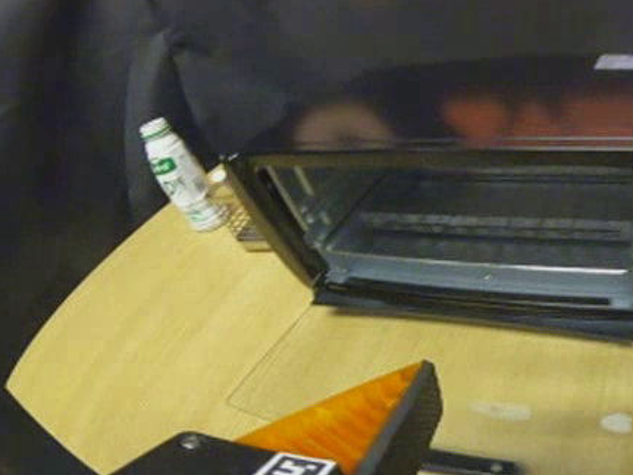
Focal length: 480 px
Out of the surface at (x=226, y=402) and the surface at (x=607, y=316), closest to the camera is the surface at (x=607, y=316).
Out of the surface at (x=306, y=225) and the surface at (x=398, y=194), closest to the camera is the surface at (x=306, y=225).
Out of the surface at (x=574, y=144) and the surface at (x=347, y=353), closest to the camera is the surface at (x=574, y=144).
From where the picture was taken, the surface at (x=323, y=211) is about 468 millimeters away.
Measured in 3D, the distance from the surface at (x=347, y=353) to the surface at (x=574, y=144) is 305 millimeters.
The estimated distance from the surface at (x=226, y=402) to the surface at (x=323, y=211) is 235 millimeters.
